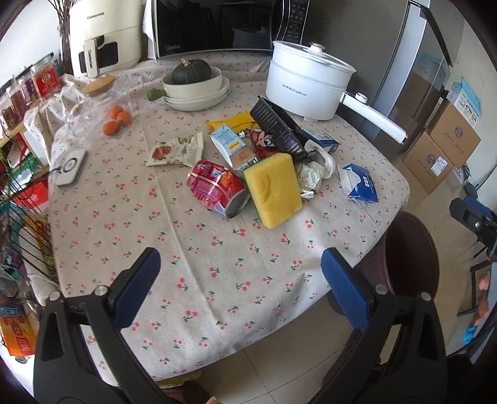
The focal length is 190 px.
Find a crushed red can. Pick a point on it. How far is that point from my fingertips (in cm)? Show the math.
Where the fingertips would meet: at (239, 245), depth ≈ 13.1 cm
Crushed red can: at (216, 191), depth ≈ 25.7 cm
Forward = object depth − fingertip depth = 25.7 − 13.1 = 12.6 cm
Right of the fingertips ≈ -3.2 cm
Down from the fingertips ≈ -4.1 cm
Distance = √(forward² + right² + down²) = √(12.6² + (-3.2)² + (-4.1)²) = 13.6 cm
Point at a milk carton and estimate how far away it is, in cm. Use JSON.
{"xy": [231, 145], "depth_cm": 27.6}
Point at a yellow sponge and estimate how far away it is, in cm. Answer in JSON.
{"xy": [273, 189], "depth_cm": 23.8}
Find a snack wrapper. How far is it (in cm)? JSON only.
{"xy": [175, 149], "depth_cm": 34.3}
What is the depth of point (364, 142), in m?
0.449
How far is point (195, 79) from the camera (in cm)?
38.0
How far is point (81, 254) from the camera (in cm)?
20.5
